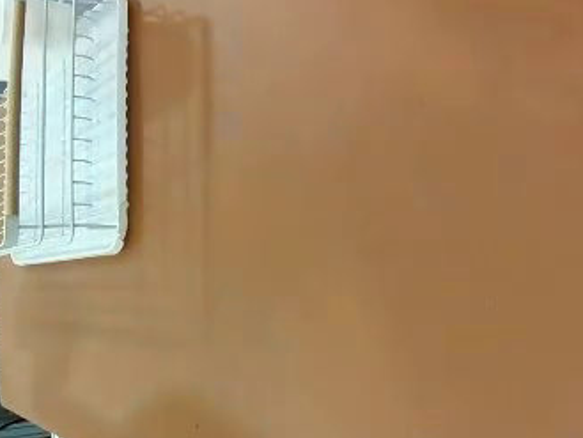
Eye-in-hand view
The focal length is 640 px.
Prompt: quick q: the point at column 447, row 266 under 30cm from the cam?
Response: Nope

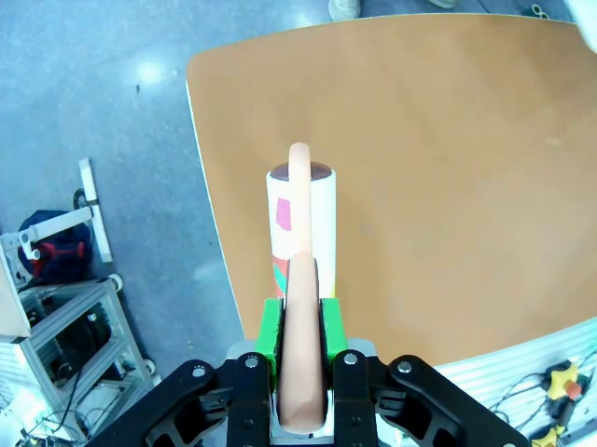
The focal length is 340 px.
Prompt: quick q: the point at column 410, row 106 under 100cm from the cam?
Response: Yep

